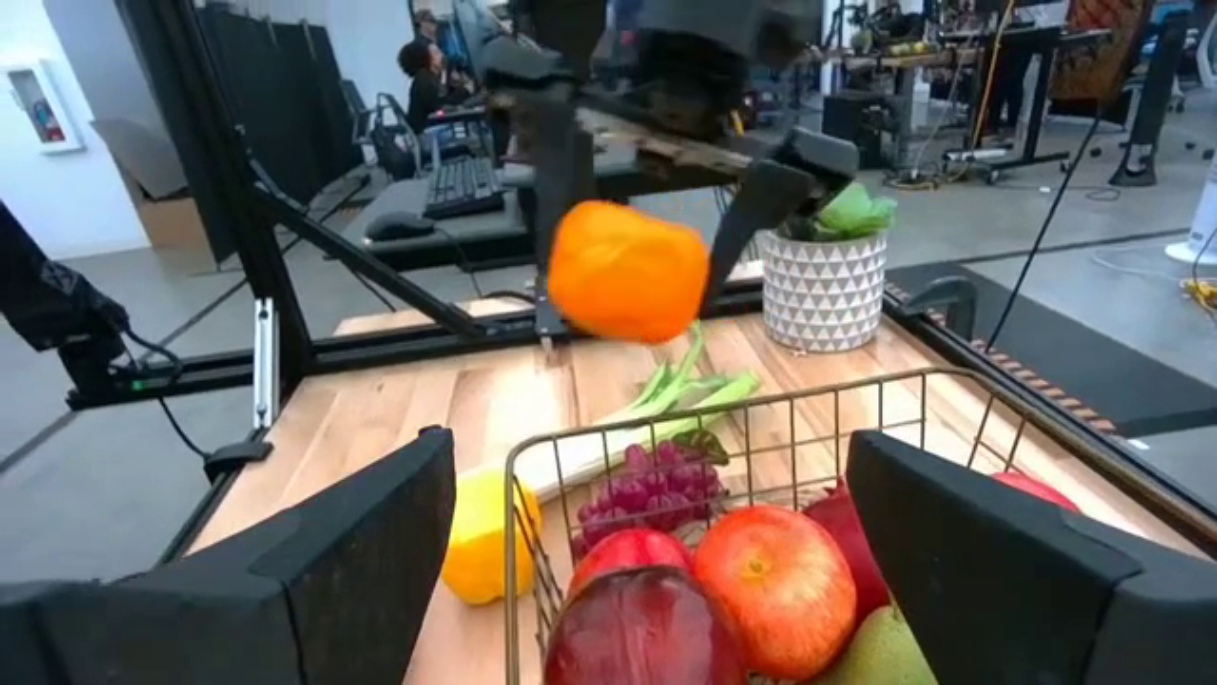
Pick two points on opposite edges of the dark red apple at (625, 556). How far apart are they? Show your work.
Physical size ≈ 5.8 cm
Endpoints: (578, 566), (684, 545)
Apparent size = √((684 − 578)² + (566 − 545)²) = 108 px
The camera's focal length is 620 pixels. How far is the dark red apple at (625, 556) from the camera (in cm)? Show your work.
Depth = focal length × physical size / apparent size = 620 × 5.8 / 108 = 33.3 cm
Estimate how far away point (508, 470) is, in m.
0.32
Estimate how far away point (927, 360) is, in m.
0.64
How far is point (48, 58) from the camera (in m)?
4.22
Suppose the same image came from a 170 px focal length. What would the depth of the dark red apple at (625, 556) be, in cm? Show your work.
Depth = focal length × physical size / apparent size = 170 × 5.8 / 108 = 9.1 cm
